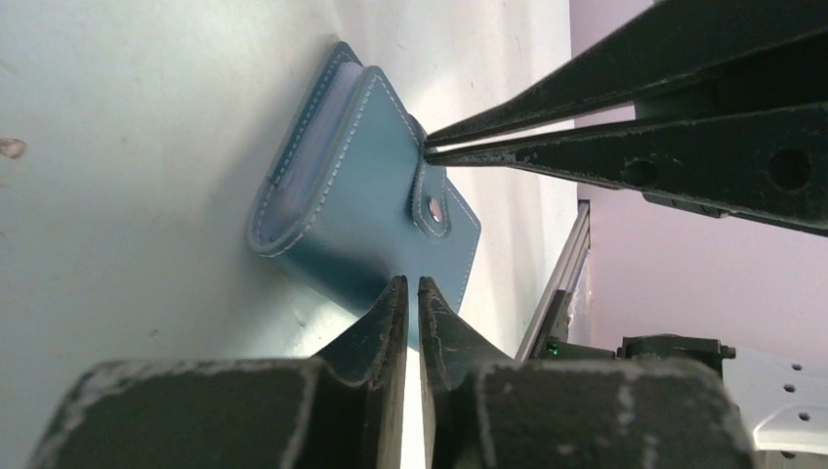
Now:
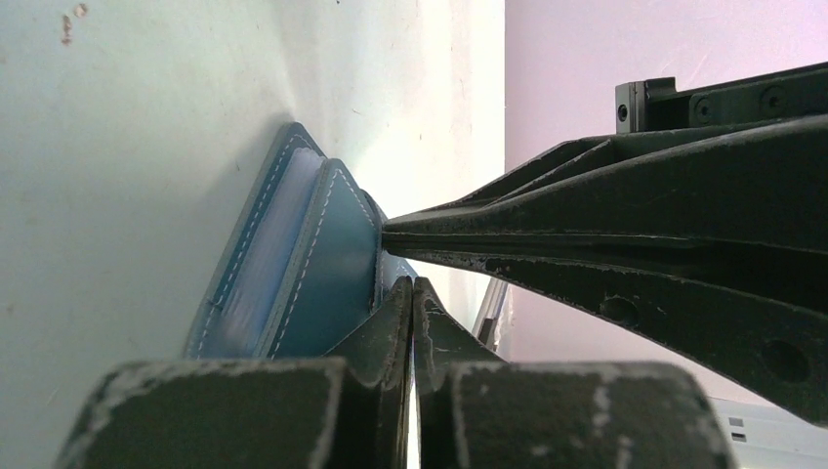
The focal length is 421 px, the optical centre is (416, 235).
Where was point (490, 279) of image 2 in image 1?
[562, 252]
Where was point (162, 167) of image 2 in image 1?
[229, 59]
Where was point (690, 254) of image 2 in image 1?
[700, 95]
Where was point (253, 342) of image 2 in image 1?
[302, 204]
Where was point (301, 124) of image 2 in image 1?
[346, 43]
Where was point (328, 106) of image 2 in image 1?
[373, 37]
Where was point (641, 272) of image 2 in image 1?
[653, 124]
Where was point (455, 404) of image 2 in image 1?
on the gripper
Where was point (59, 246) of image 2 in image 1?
[155, 102]
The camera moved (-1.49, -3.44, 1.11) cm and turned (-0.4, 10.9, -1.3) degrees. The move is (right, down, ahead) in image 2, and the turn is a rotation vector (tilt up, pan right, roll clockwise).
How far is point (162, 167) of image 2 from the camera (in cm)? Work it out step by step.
In image 1: (229, 59)
Lens distortion: small
Without the rotation = (229, 59) rotated by (0.4, -10.9, 1.3) degrees = (127, 30)
Parallax in y = 30 - 167 = -137 px
Pixels from centre = 30 - 235 = -205 px
Depth = (focal length * move down - pixels from centre * move ahead) / parallax = (421 * (-3.44) - (-205) * 1.11) / (-137) = (-1448.24 - (-227.55)) / (-137) = -1220.69 / (-137) = 8.9 cm
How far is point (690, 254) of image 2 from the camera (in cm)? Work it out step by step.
In image 1: (700, 95)
Lens distortion: small
Without the rotation = (700, 95) rotated by (0.4, -10.9, 1.3) degrees = (599, 111)
Parallax in y = 111 - 254 = -143 px
Pixels from centre = 111 - 235 = -124 px
Depth = (focal length * move down - pixels from centre * move ahead) / parallax = (421 * (-3.44) - (-124) * 1.11) / (-143) = (-1448.24 - (-137.64)) / (-143) = -1310.6 / (-143) = 9.2 cm
